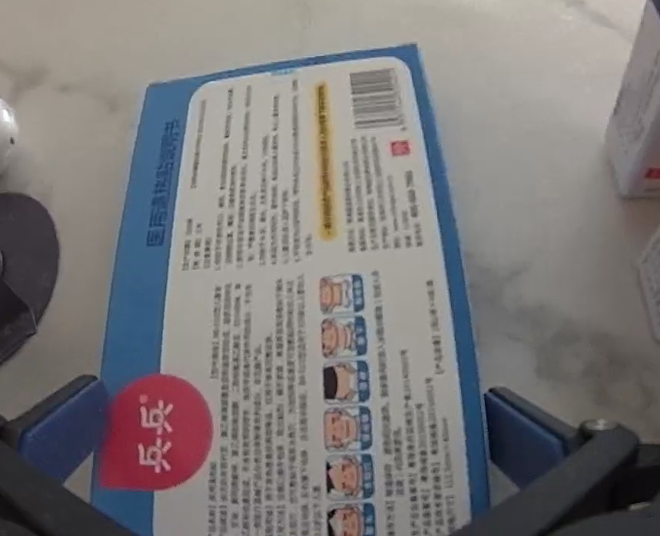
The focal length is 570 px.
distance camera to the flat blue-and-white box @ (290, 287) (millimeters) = 150
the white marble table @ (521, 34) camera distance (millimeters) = 222
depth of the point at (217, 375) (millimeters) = 141
